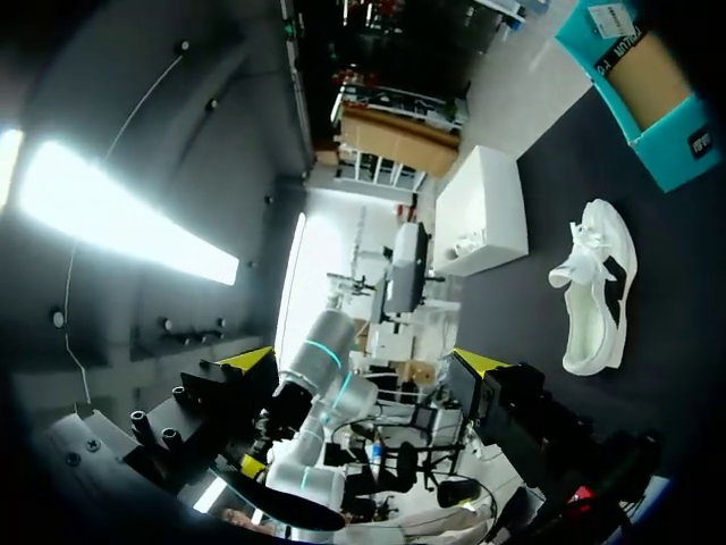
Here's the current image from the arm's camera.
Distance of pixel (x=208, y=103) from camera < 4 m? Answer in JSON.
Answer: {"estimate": true}
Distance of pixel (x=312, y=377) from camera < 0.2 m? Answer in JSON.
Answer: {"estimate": false}
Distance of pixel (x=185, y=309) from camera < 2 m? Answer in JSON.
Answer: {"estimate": false}
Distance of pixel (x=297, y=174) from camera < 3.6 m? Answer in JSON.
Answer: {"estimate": false}
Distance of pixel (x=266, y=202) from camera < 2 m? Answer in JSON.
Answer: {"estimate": false}
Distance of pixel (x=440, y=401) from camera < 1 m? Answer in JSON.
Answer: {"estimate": false}
